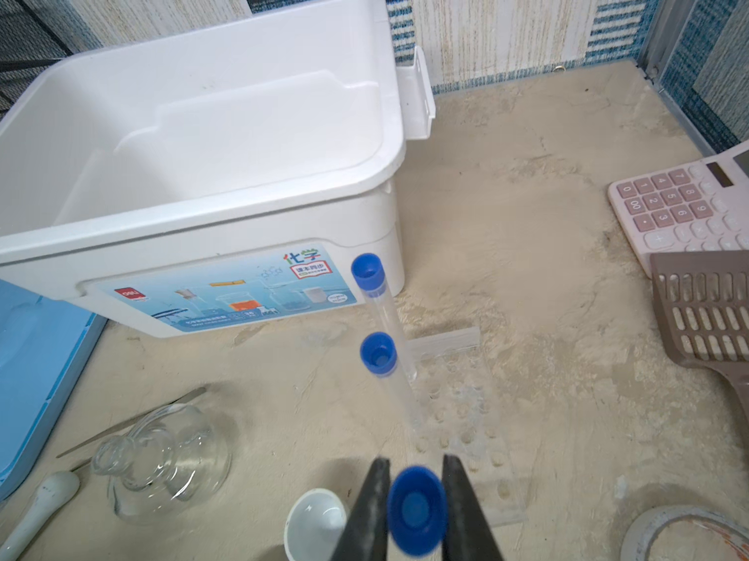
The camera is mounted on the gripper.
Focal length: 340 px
For the blue-capped test tube, the width is 0.013 m.
In camera coordinates, the blue-capped test tube has a depth of 0.081 m.
